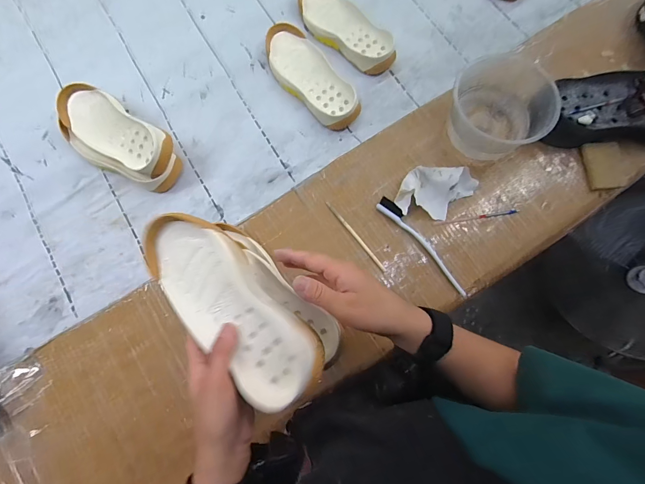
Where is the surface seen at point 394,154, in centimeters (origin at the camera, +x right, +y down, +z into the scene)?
(10.7, -13.0, 51.4)

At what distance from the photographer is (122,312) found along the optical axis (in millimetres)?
435

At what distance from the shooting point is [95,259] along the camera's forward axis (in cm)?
48.9

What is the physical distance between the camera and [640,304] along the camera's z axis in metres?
0.914

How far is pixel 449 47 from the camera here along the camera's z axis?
2.038 feet

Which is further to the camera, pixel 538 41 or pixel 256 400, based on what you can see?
pixel 538 41

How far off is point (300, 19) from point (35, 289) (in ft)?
1.999

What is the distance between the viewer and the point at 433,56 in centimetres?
60.9

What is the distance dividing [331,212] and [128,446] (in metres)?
0.391

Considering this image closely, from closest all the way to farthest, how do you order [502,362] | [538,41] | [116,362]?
[502,362]
[116,362]
[538,41]

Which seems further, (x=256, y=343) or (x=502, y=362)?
(x=502, y=362)

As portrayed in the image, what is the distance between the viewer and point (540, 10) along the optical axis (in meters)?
0.650

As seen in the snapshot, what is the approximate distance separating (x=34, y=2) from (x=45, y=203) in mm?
392

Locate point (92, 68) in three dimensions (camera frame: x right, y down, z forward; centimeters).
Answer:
(-39.3, -29.6, 58.1)

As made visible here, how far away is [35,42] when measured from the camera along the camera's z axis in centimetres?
59.0

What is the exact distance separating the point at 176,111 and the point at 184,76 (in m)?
0.068

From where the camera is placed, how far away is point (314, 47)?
58.7 centimetres

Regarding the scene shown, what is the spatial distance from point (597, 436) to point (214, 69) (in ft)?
2.159

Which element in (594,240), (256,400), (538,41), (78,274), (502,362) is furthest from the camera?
(594,240)

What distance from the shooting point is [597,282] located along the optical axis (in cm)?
98.4

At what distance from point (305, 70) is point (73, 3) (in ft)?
1.457

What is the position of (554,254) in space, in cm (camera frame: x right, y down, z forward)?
(71.1, 3.9, 105.0)

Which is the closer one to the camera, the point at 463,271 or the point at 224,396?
the point at 224,396
